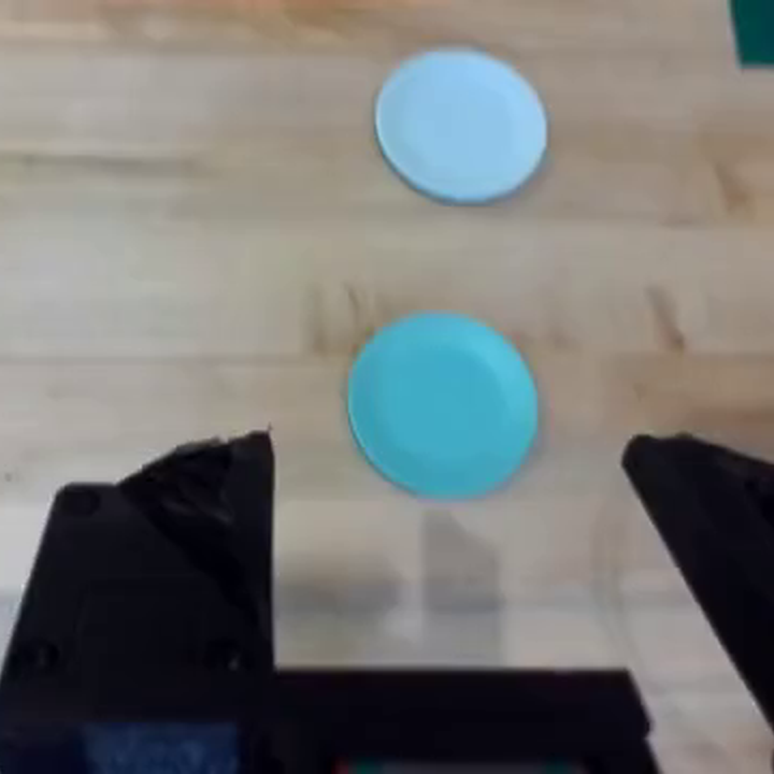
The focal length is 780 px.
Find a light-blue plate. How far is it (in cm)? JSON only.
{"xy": [439, 385], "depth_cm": 47.4}
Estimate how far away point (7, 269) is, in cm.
48.3
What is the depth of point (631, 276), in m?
0.51
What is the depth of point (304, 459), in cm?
46.2
